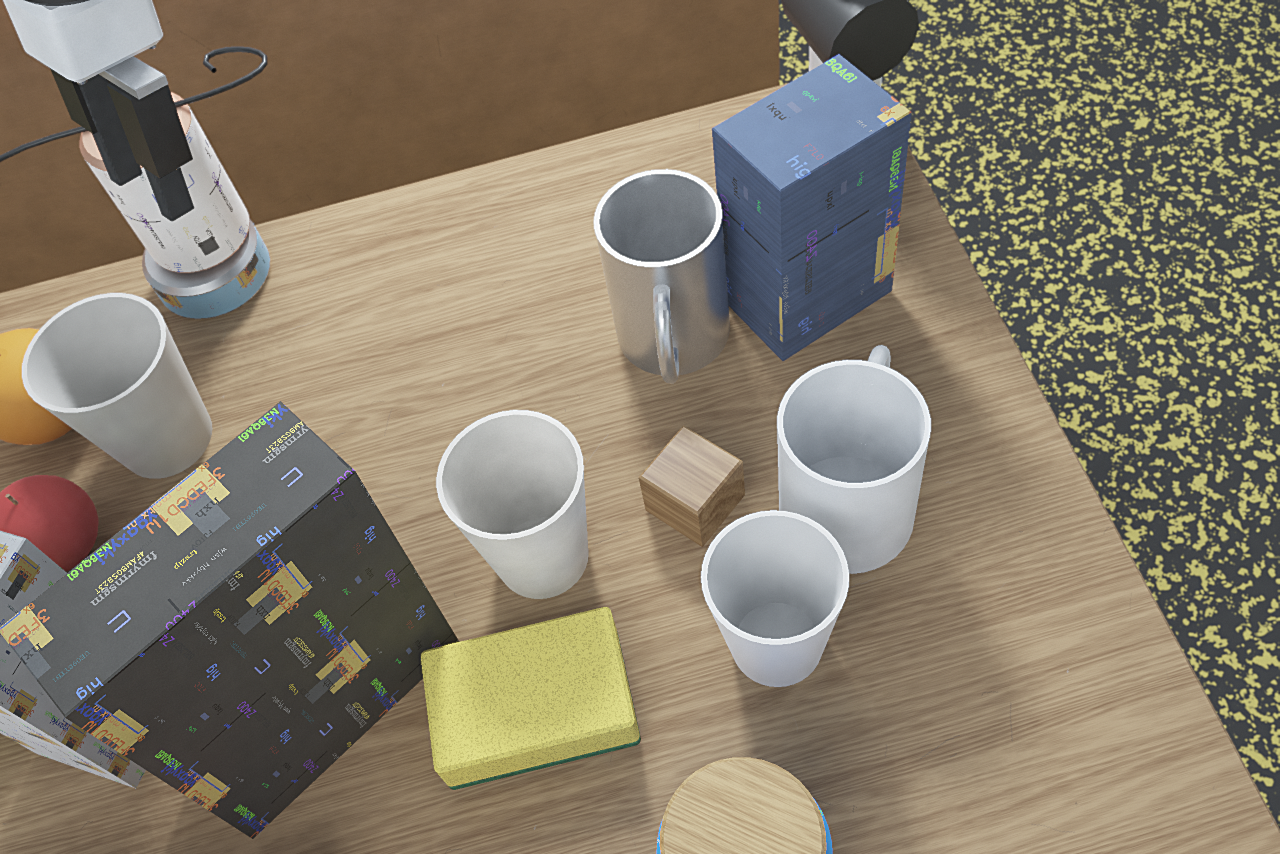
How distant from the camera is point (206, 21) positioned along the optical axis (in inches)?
41.68

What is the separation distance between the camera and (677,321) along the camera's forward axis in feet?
2.505

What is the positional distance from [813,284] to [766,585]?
0.195m

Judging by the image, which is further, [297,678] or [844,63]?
[844,63]

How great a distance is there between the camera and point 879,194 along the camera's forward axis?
73.4 cm

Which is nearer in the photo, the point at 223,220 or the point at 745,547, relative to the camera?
the point at 745,547

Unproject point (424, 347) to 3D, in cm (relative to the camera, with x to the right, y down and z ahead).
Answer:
(-15.1, -5.6, 84.9)

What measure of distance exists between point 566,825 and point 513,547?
0.511 ft

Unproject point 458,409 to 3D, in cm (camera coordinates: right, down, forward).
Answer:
(-12.2, -1.2, 81.8)

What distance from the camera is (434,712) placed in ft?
2.191

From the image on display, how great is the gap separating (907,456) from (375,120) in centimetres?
71.0

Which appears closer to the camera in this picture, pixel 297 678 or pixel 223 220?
pixel 297 678

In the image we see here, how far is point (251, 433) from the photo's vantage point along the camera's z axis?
568 millimetres

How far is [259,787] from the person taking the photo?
0.650m

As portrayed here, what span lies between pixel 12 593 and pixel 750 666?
37.2 cm

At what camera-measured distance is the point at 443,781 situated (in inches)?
26.90

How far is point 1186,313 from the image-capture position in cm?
168.8
